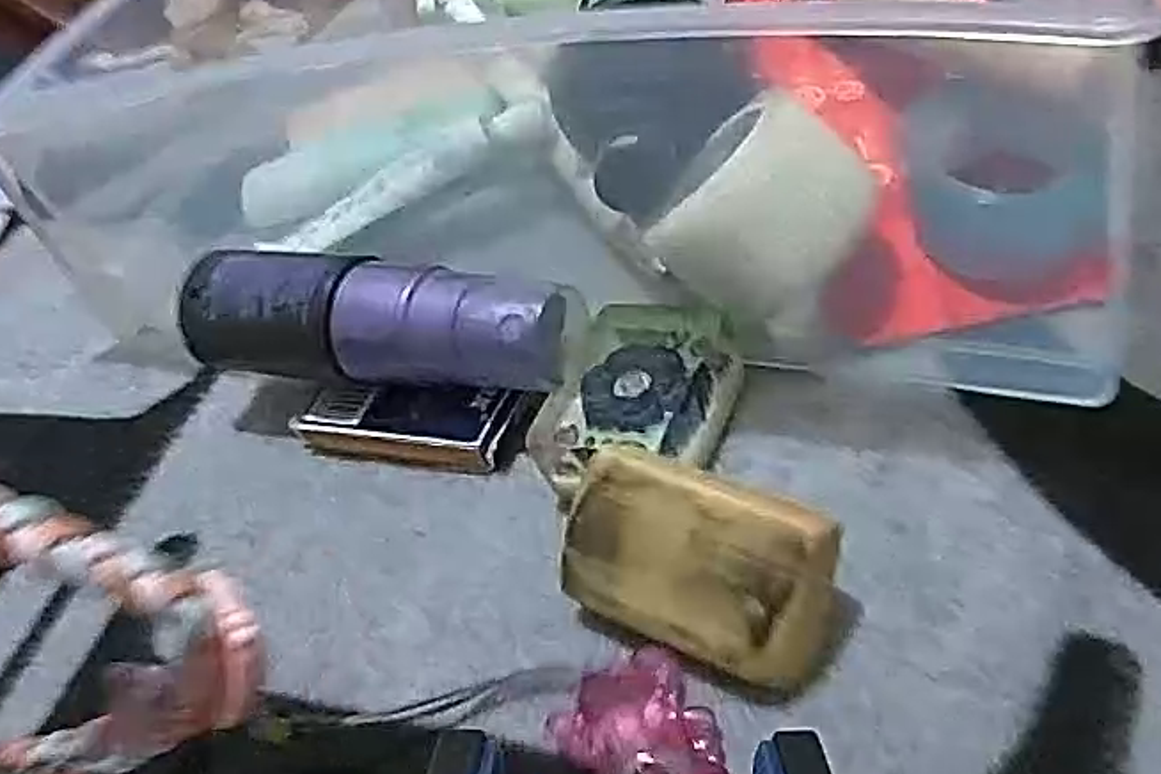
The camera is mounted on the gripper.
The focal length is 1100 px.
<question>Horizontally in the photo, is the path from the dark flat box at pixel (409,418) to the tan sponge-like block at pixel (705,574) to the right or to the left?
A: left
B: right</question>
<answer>B</answer>
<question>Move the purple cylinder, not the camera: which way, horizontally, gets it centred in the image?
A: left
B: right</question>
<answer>B</answer>
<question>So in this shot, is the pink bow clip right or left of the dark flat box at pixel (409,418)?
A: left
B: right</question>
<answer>B</answer>
